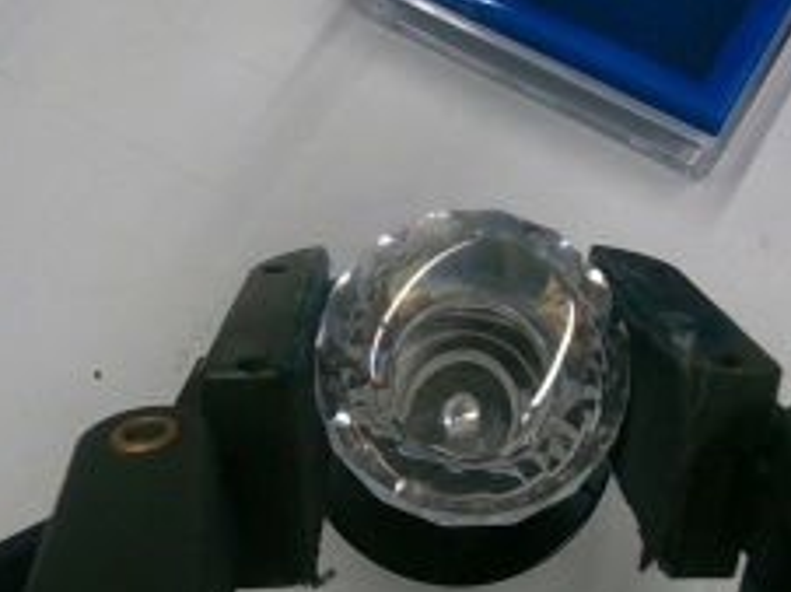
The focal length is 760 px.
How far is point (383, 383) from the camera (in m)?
0.093
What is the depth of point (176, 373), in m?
0.156
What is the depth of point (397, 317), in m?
0.094
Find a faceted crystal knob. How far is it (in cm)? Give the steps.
Pixel: (467, 341)
Edges: (470, 215), (470, 523)
Size in pixels = 523 - 215 = 308 px
True size: about 3.7 cm
Depth = focal length * true size / size in pixels = 760 * 3.7 / 308 = 9.1 cm
